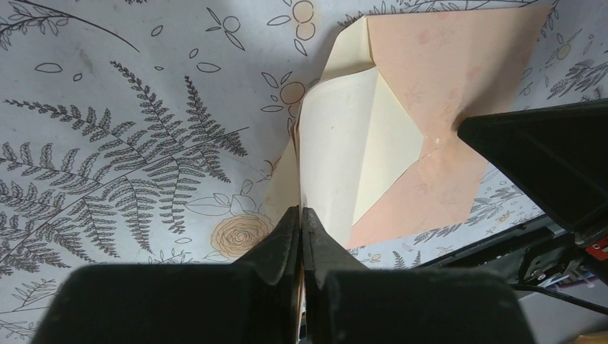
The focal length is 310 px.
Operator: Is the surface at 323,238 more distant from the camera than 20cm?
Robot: No.
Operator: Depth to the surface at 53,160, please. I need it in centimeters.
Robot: Somewhere near 13.9cm.
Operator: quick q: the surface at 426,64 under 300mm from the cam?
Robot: Yes.
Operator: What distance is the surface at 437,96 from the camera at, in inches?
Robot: Approximately 7.1in.
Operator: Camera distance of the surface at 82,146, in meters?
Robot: Approximately 0.139m.
